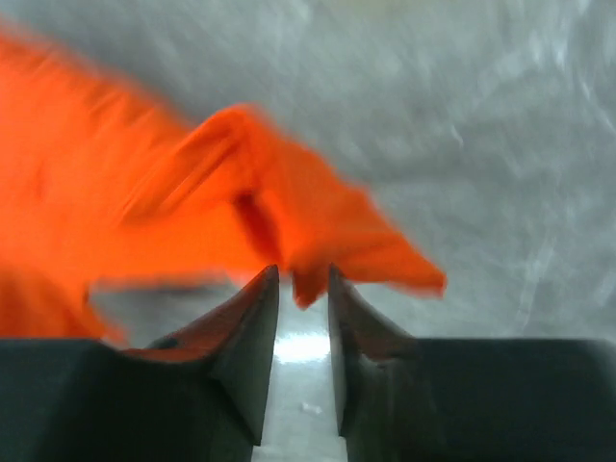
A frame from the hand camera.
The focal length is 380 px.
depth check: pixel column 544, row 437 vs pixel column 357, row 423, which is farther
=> pixel column 357, row 423
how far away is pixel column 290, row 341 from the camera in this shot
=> It's roughly 33.5 cm from the lens.
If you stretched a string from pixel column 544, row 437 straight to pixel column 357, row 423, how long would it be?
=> Straight line: 3.7 cm.
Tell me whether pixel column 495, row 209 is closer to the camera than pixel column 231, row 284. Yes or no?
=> Yes
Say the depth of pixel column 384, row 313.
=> Estimated at 30.7 cm.
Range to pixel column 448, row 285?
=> Its depth is about 29.0 cm.
